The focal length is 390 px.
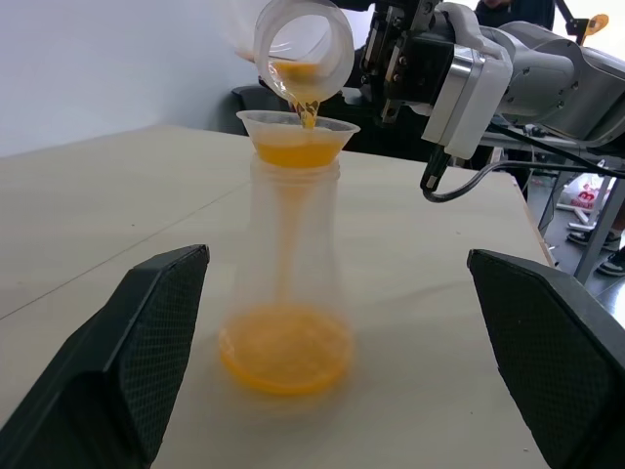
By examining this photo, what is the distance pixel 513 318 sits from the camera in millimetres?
80

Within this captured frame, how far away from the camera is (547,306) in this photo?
2.75 inches

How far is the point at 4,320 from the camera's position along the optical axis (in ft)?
0.926

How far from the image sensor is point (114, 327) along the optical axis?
61mm

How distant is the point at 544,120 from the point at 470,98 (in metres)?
0.126

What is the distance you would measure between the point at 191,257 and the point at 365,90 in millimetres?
177

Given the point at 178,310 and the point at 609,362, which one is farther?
the point at 178,310

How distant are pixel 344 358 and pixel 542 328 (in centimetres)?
19.9

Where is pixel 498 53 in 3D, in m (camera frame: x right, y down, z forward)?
(0.093, -0.091, 0.190)

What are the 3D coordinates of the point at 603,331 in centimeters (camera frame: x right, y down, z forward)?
(4.7, 1.5, 6.1)

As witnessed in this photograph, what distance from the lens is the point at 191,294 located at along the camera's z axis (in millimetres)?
89

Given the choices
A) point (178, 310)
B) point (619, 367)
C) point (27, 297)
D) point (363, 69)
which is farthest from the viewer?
point (27, 297)

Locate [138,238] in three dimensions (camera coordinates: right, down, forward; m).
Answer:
(-0.186, 0.003, 0.409)

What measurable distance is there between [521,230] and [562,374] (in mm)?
508

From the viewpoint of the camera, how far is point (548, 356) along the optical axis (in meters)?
0.068

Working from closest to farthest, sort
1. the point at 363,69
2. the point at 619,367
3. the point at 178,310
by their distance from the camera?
the point at 619,367
the point at 178,310
the point at 363,69

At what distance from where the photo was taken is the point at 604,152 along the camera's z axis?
0.949 ft

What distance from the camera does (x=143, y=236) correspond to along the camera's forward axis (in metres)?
0.414

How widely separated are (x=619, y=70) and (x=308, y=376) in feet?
0.948

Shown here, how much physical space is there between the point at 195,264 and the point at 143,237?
1.166 feet

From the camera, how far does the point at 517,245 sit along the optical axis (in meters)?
0.467

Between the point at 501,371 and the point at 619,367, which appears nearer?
the point at 619,367

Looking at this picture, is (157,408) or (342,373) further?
(342,373)
